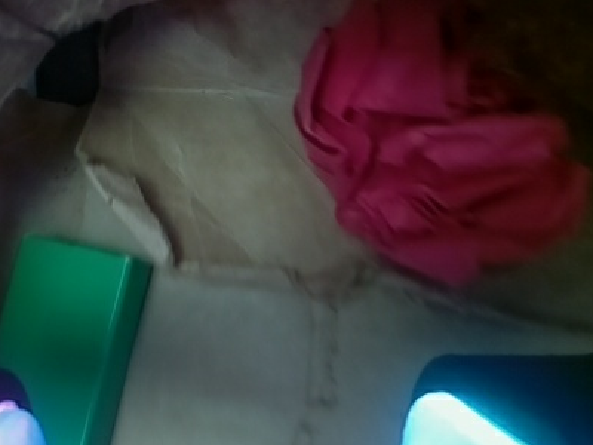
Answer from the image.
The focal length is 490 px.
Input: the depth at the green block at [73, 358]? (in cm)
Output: The camera is 10.3 cm from the green block at [73, 358].
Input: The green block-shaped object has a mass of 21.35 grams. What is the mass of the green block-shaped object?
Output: 21.35 grams
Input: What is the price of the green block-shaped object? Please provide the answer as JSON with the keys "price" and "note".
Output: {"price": null, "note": "The price cannot be determined from the photo."}
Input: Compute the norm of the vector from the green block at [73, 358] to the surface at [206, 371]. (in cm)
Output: The distance is about 3.2 cm.
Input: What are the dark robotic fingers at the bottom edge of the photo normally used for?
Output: Gripping and holding objects
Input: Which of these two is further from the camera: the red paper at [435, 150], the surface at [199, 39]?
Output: The surface at [199, 39], it's more distant.
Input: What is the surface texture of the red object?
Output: Crumpled, with many folds
